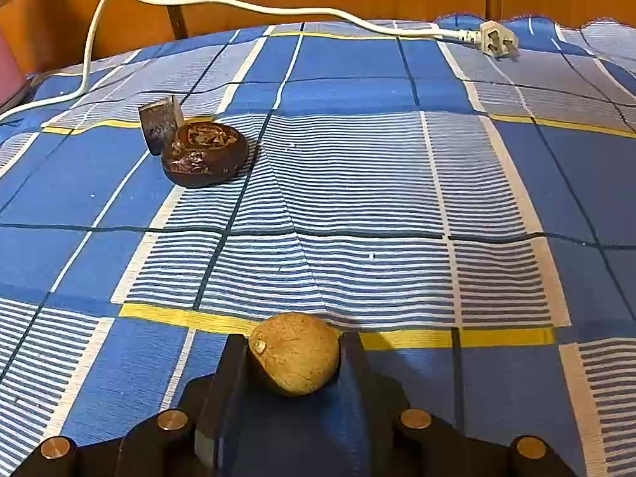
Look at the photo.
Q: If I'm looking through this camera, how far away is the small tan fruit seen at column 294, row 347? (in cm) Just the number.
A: 10.6
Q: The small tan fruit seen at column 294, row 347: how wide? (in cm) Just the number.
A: 2.3
